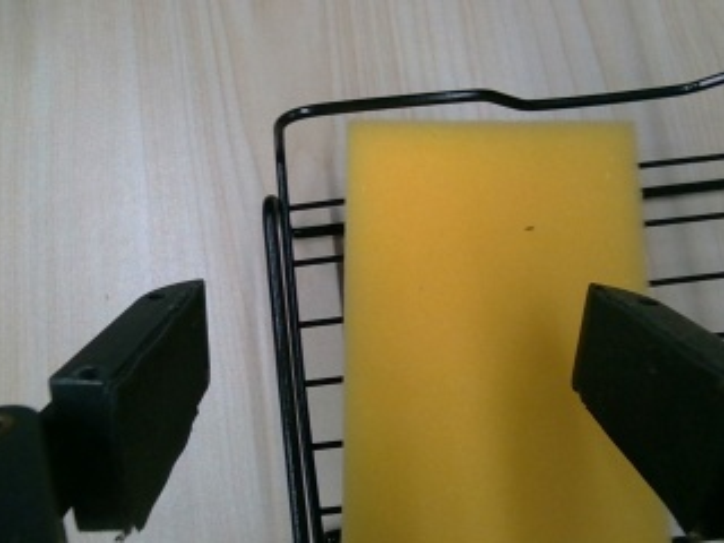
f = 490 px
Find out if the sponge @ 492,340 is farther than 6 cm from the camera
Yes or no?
Yes.
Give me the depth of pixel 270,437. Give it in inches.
Approx. 6.8 in.
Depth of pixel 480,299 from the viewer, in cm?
Approx. 11.5 cm.
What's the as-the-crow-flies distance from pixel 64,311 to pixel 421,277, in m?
Approx. 0.140 m.
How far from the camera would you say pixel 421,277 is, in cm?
Approx. 11.6 cm.
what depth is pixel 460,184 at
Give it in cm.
Approx. 11.9 cm.
